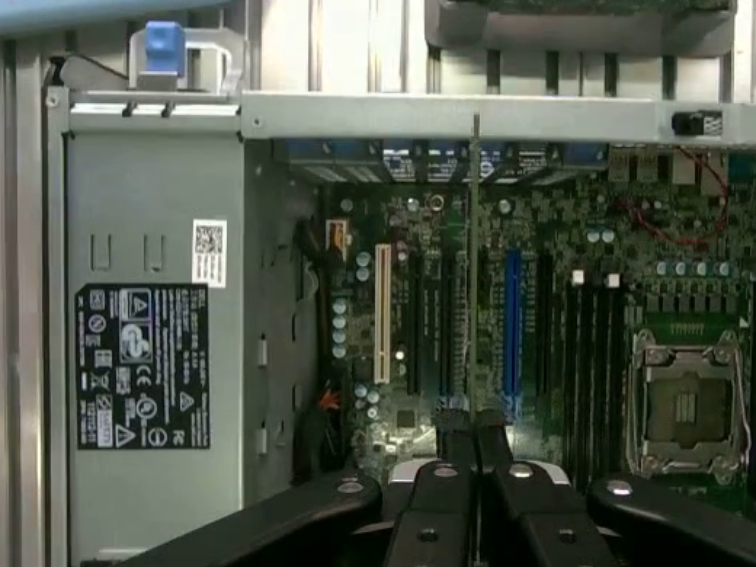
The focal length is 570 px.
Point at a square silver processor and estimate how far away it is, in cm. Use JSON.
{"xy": [685, 428], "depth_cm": 37.2}
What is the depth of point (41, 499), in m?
0.38
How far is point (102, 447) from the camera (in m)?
0.22
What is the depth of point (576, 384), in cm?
37.0
